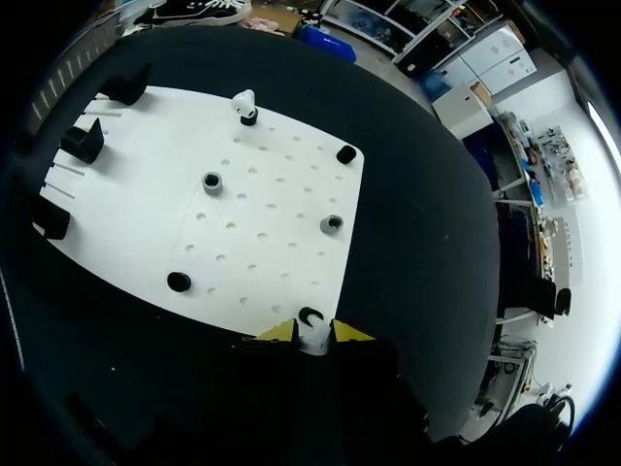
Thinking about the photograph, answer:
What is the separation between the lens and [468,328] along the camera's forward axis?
0.691 feet

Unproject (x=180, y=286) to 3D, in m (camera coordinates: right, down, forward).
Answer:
(-0.073, 0.023, 0.093)

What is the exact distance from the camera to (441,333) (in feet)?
0.602

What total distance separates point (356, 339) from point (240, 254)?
8.0 centimetres

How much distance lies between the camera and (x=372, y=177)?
0.567 ft

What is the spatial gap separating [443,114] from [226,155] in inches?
104.54

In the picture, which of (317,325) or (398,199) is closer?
(317,325)

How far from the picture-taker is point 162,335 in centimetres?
9.3

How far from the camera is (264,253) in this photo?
0.396 ft

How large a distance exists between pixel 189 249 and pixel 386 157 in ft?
0.626

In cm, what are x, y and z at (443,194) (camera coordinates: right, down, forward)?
(16.5, -6.3, 22.0)

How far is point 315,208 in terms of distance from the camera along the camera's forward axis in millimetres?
138

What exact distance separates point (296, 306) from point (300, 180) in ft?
0.277

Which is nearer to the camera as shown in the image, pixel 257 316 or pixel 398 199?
pixel 257 316

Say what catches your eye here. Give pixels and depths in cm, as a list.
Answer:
- white earbud [313, 339]: 11.7 cm
- black holder [306, 314]: 12.0 cm

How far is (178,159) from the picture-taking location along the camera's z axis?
0.349ft

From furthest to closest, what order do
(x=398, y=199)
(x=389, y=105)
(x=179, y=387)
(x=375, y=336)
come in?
(x=389, y=105) > (x=398, y=199) > (x=375, y=336) > (x=179, y=387)

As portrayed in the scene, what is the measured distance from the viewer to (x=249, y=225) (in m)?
0.120
